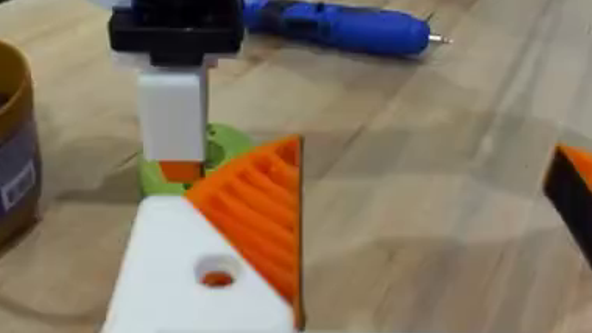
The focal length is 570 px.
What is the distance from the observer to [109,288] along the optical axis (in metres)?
0.35

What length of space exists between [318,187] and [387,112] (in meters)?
0.13

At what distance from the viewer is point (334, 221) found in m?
0.40

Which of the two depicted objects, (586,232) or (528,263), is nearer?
(586,232)

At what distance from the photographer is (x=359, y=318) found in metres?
0.34

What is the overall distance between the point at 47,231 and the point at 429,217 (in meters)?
0.26

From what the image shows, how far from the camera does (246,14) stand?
597mm

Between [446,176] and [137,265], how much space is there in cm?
35.2

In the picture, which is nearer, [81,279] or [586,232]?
[586,232]

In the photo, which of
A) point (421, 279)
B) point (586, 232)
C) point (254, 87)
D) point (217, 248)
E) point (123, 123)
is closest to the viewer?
point (217, 248)

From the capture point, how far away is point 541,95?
55.7cm

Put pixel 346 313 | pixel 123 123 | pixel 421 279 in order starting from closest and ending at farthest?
pixel 346 313, pixel 421 279, pixel 123 123

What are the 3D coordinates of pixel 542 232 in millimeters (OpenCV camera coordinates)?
(175, 47, 409)

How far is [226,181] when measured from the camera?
0.554 ft

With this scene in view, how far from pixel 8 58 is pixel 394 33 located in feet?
1.17

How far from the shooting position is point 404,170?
1.485 ft

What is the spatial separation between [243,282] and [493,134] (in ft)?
1.35

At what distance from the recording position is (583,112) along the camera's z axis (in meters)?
0.54

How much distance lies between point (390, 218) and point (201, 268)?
0.29m

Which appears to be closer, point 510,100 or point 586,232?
point 586,232

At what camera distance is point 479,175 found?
1.489 feet

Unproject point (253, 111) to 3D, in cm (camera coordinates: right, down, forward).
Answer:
(-3.8, -5.0, 50.3)

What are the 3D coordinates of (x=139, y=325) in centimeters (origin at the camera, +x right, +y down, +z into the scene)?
(-3.3, 3.3, 12.1)
